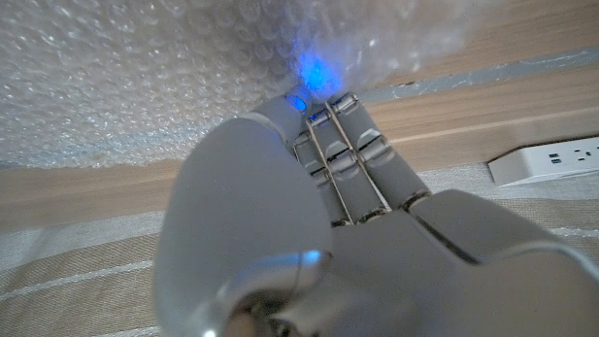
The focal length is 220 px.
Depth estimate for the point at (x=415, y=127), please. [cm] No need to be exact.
23 cm
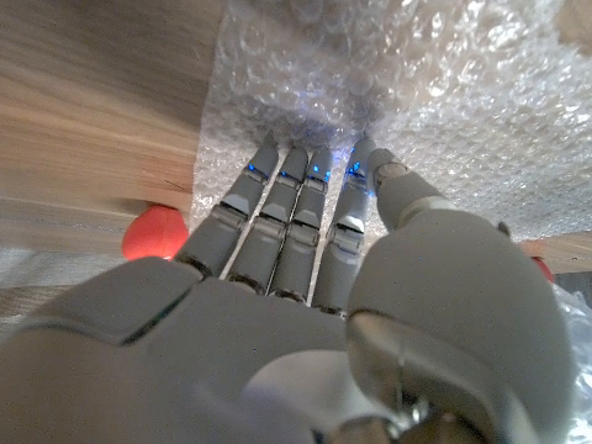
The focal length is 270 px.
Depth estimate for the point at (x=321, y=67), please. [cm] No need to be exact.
10 cm
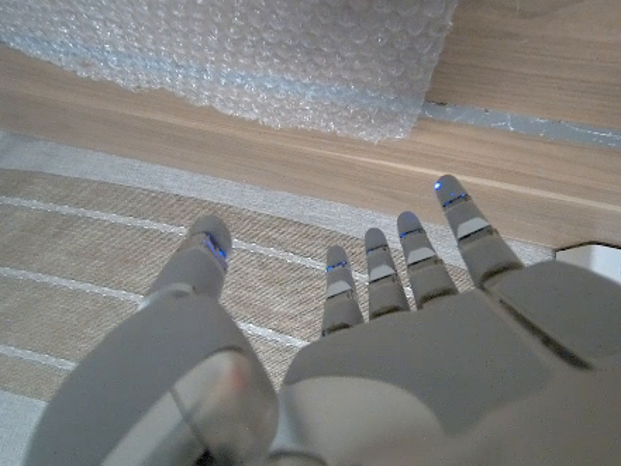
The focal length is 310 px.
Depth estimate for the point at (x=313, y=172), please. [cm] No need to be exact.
39 cm
